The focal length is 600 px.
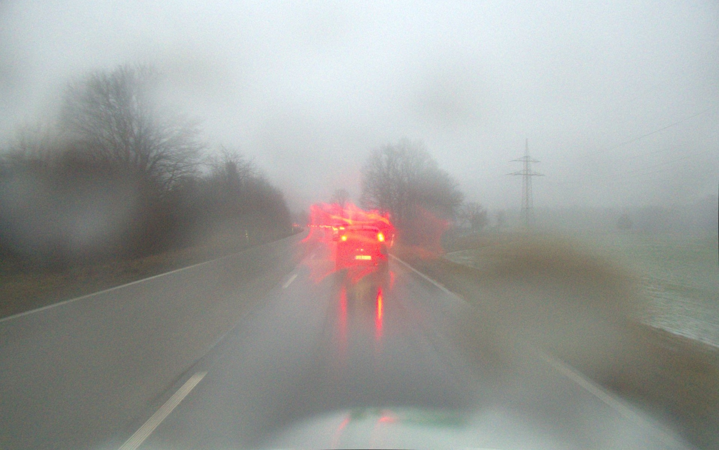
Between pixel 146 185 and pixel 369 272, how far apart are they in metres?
20.6

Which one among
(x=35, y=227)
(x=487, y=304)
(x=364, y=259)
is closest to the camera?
(x=487, y=304)

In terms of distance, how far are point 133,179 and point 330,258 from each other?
66.3 ft

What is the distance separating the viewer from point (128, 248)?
92.2 ft

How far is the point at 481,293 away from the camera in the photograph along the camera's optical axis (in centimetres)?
1322

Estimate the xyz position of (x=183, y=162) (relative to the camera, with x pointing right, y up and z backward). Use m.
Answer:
(-12.38, 3.77, -41.11)

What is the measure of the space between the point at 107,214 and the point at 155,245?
541cm

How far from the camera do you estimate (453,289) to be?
14552mm

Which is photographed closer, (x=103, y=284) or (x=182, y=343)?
(x=182, y=343)

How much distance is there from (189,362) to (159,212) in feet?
95.5

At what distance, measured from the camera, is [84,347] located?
7.50m

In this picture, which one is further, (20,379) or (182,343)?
(182,343)

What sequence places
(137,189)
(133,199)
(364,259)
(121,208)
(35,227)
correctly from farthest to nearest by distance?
(137,189) > (133,199) > (121,208) > (35,227) > (364,259)

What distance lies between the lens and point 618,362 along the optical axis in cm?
667

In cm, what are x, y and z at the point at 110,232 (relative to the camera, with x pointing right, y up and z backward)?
(-1091, -44, -2585)

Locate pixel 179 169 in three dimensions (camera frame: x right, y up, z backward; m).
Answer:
(-12.51, 3.35, -40.75)

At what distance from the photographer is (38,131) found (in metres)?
29.9

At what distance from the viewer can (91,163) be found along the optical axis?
29.6 metres

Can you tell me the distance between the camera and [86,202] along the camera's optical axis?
2537 cm

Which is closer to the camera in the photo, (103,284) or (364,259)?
(103,284)

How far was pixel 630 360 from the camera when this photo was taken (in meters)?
6.84

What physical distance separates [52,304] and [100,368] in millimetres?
5933

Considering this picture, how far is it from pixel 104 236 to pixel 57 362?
2034 cm
